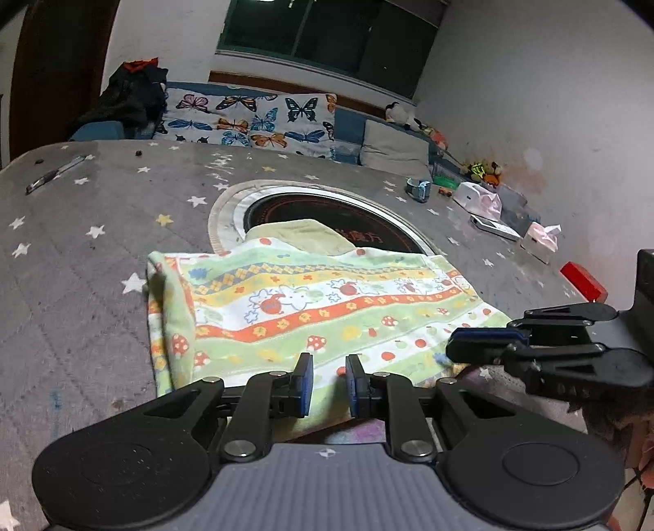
As far as I can tell, the surface at x=457, y=224 is 56.2 cm from the camera.
From the viewpoint of this photo, the surface at x=577, y=396 is 11.9 cm away.
The range from the camera to the surface at x=492, y=329 is 19.1 cm.
The z-distance from the camera to the surface at x=217, y=130 is 156.9 cm.
The camera sees the surface at x=139, y=176 at a depth of 34.6 cm.
Of the surface at x=409, y=99 and the surface at x=395, y=110, the more remote from the camera is the surface at x=409, y=99.
